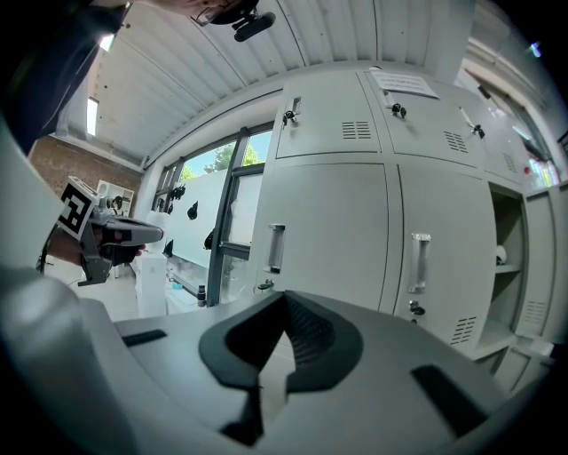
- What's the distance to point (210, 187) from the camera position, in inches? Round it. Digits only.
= 63
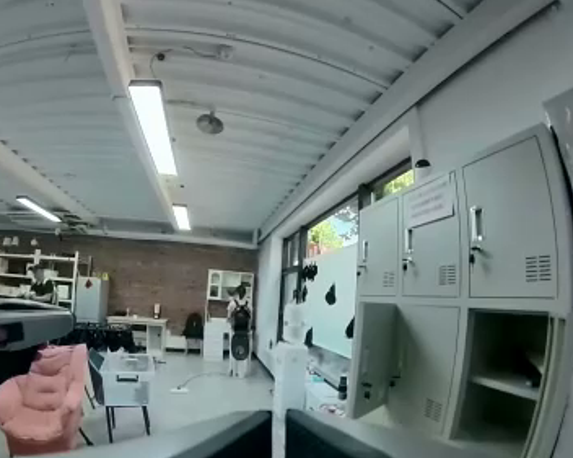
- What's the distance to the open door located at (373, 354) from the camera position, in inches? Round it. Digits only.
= 30
